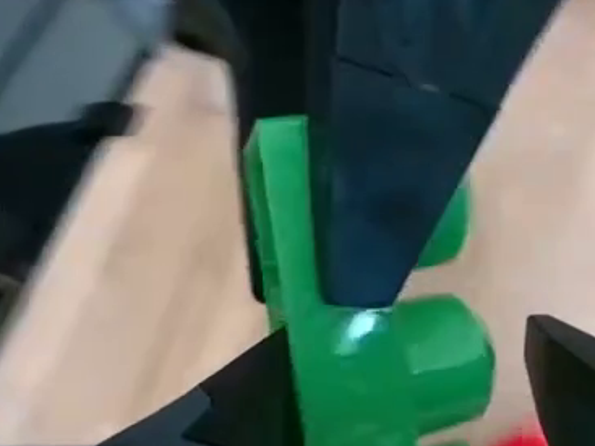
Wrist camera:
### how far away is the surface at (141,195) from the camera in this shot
about 36.6 centimetres

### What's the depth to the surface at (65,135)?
about 43.1 centimetres

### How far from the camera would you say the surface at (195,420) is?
about 6.5 centimetres

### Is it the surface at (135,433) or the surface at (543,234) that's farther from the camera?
the surface at (543,234)

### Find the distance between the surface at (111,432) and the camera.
about 28.5 centimetres

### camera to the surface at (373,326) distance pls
about 8.5 centimetres

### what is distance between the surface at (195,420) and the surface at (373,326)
about 3.3 centimetres

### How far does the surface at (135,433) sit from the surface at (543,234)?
about 24.0 centimetres

